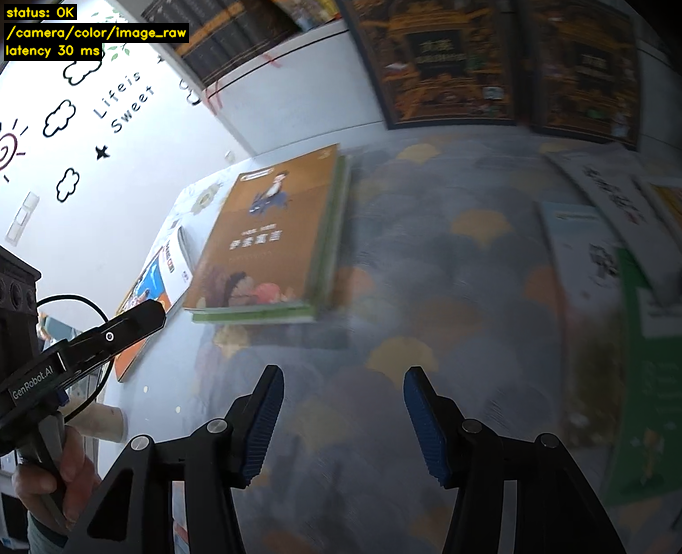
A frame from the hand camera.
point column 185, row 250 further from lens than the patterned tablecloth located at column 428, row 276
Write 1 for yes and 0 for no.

1

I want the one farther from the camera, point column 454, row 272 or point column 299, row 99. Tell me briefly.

Point column 299, row 99, by depth.

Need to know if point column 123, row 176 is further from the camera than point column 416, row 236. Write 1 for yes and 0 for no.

1

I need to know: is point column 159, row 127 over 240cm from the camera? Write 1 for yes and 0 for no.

0

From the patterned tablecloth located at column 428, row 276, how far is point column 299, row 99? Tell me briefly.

roughly 35.9cm

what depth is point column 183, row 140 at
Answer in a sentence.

It's 138.4cm away.

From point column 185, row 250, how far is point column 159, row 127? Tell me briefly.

142.7cm or so.

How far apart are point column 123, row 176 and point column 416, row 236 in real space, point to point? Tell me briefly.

Estimated: 155.7cm.

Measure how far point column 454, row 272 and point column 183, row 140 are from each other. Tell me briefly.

roughly 181.4cm

